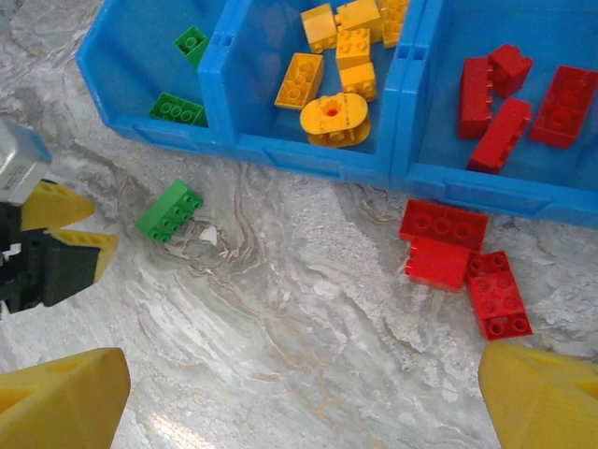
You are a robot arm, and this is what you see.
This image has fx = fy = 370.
1. So how far away from us is the spot at pixel (475, 363) in this picture (cm)?
27.9 cm
2. So how far away from us is the spot at pixel (314, 166) in this picture (cm)?
31.9 cm
3. So how far away from us is the spot at pixel (360, 388) in this picture (cm)?
29.4 cm
4. So how far away from us is the spot at pixel (13, 142) in this picture (cm)?
21.7 cm
